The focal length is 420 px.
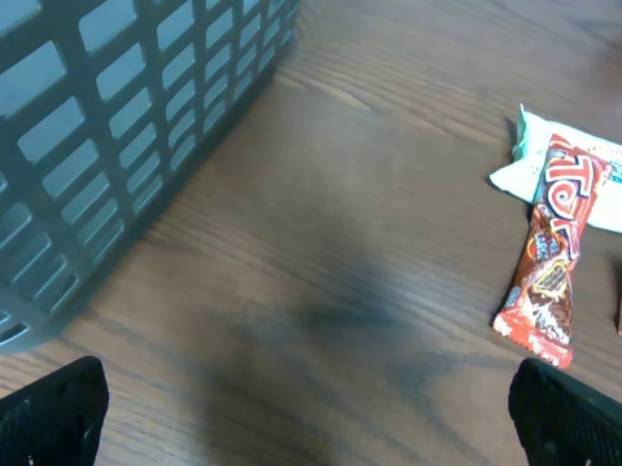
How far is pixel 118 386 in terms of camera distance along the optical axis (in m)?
0.23

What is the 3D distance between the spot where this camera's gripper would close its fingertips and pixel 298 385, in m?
0.16

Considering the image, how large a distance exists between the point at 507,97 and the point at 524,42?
0.336ft

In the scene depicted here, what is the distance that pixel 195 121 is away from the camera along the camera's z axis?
0.806 feet

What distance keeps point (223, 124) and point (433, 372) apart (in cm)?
21.7

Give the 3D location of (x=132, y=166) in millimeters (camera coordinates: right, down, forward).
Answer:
(-89, -33, 208)

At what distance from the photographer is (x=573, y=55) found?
1.492 ft

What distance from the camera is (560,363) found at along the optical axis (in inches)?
10.59

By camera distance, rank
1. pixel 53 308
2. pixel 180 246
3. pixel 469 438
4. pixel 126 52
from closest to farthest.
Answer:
pixel 126 52, pixel 53 308, pixel 469 438, pixel 180 246

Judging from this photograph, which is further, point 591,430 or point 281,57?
point 281,57

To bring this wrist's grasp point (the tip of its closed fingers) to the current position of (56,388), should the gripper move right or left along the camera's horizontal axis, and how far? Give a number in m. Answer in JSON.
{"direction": "left", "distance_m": 0.046}

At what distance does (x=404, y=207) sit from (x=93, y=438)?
0.27m

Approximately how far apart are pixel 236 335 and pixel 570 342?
22.3 cm

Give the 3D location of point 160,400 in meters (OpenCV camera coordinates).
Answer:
(-0.084, 0.093, 0.231)

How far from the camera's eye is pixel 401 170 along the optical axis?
1.109 feet

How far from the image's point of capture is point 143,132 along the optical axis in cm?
20.0

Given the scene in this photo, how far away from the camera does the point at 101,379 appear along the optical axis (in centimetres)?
9.6

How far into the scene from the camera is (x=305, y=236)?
29.5 cm

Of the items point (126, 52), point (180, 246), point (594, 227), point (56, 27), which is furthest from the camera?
point (594, 227)

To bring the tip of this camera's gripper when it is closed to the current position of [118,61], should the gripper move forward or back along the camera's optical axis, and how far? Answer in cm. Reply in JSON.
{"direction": "forward", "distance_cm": 6.4}

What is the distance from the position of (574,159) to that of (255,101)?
0.25 m

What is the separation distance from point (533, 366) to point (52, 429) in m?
0.10

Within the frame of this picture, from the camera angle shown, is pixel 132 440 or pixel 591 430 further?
pixel 132 440

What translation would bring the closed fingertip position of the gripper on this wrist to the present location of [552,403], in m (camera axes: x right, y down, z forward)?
(0.047, -0.003, -0.018)

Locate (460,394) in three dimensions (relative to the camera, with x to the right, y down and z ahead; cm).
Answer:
(9.1, 9.9, 25.7)

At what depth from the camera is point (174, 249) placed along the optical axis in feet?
0.90

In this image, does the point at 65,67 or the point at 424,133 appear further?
the point at 424,133
